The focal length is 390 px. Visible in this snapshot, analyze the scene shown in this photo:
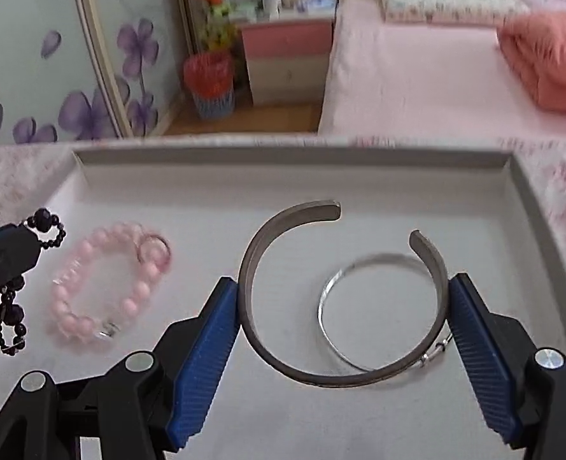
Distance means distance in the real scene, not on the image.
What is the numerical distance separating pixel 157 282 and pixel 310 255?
0.293 ft

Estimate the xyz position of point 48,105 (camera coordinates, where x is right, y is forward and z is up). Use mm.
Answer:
(-831, 1135, 390)

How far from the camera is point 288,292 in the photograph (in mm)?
202

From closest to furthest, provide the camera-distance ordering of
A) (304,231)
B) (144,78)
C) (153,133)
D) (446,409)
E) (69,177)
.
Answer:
1. (446,409)
2. (304,231)
3. (69,177)
4. (144,78)
5. (153,133)

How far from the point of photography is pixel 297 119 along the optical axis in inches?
70.64

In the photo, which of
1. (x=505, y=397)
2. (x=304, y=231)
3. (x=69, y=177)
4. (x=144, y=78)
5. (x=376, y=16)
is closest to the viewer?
(x=505, y=397)

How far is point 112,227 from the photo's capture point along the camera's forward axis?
0.803ft

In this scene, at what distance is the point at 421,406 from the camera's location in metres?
0.147

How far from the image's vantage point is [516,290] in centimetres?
17.5

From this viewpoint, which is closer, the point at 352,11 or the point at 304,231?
the point at 304,231

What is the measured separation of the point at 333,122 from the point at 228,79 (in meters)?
1.091

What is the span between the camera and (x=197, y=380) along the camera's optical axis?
0.083 meters

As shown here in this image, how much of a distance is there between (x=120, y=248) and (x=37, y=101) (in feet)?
3.915

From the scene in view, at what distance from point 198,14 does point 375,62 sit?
1.207 m

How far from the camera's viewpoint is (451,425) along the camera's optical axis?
0.137 metres

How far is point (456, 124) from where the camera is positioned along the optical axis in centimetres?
83.9

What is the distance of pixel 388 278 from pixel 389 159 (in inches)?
3.10

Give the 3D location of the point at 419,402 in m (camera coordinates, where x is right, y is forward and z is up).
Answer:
(0.054, 0.148, -0.075)

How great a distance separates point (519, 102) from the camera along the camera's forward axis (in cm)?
87.9

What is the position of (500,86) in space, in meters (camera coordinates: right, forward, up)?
(0.620, 0.950, 0.406)

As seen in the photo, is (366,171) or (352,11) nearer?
(366,171)

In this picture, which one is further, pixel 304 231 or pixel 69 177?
pixel 69 177

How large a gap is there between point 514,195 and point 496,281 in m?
0.056
